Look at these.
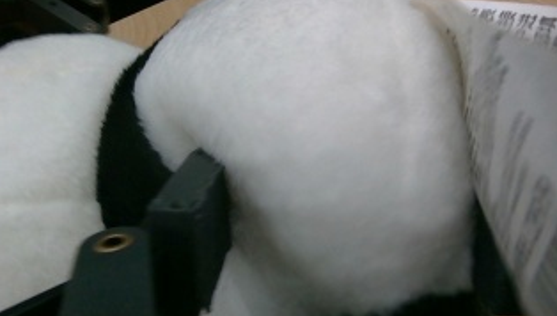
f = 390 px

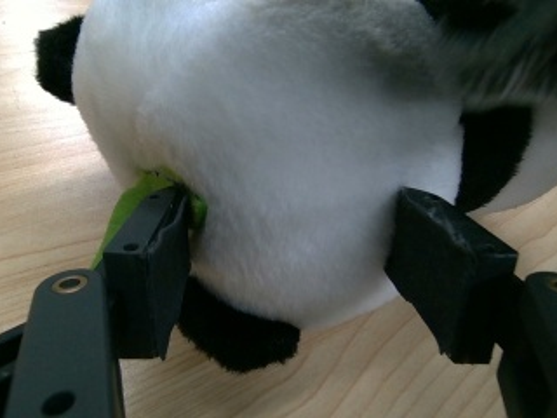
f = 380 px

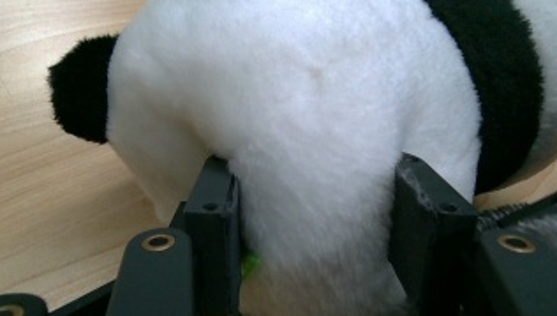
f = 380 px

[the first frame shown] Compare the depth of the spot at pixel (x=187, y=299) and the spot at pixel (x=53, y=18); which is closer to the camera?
The nearer one is the spot at pixel (x=187, y=299).
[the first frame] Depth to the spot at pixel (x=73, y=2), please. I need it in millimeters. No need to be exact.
It's about 204 mm away.
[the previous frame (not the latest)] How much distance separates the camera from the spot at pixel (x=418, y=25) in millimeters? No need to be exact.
I'd estimate 91 mm.
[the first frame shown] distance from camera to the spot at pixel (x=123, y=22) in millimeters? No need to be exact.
The depth is 456 mm.
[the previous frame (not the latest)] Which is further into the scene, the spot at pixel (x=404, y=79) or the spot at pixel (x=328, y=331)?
Looks like the spot at pixel (x=328, y=331).
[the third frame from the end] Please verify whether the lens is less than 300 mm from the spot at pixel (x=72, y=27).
Yes.
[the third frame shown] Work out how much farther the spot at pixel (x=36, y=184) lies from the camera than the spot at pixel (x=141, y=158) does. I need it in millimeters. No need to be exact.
That's about 56 mm.
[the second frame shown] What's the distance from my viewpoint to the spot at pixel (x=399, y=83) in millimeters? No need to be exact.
Its depth is about 95 mm.
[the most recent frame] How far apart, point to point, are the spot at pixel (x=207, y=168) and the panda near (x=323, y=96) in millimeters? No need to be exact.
Roughly 32 mm in a straight line.
